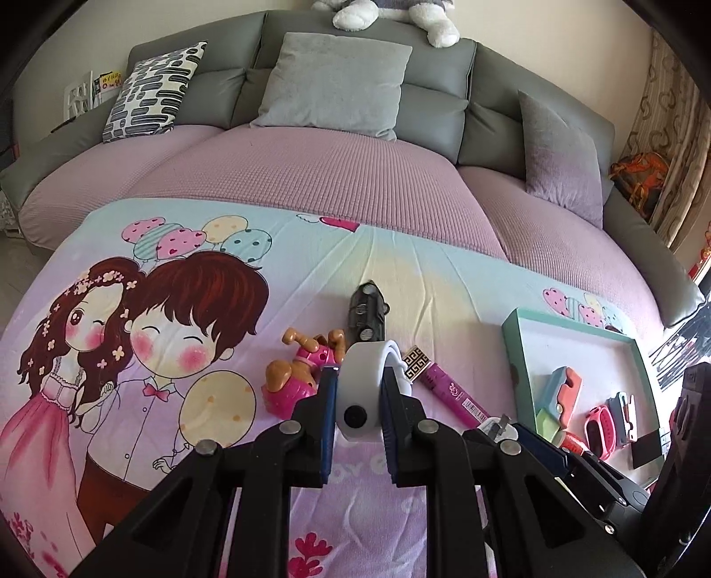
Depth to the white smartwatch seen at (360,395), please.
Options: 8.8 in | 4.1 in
4.1 in
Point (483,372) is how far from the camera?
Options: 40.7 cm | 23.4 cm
23.4 cm
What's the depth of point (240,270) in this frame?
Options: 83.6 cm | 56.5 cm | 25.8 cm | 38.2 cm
25.8 cm
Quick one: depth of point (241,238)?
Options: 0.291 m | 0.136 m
0.291 m
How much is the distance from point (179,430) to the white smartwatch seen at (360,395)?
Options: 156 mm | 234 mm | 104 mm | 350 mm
156 mm
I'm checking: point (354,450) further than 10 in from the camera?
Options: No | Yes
No
